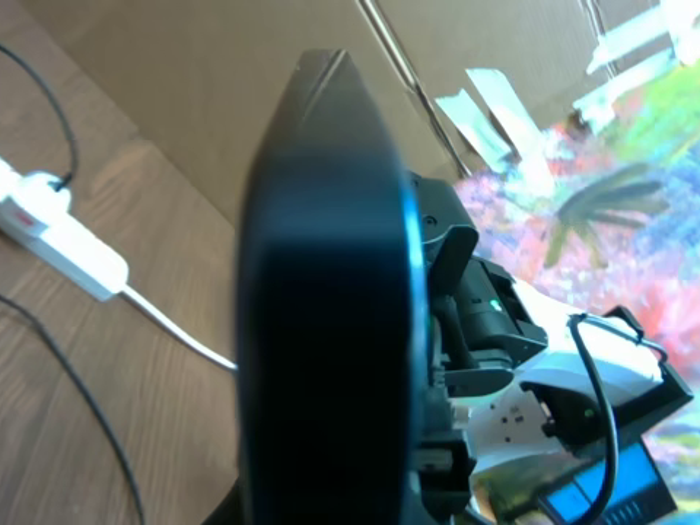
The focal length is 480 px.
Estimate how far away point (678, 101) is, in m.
0.89
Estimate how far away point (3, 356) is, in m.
0.41
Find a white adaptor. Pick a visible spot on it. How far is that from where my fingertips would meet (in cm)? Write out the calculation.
Where the fingertips would meet: at (324, 431), depth ≈ 9.5 cm
White adaptor: at (18, 201), depth ≈ 44.9 cm
Ahead = object depth - fingertip depth = 44.9 - 9.5 = 35.4 cm
Right of the fingertips ≈ -29.7 cm
Down from the fingertips ≈ -9.2 cm
Straight-line distance = √(ahead² + right² + down²) = √(35.4² + (-29.7)² + (-9.2)²) = 47.1 cm
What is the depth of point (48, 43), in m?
0.73
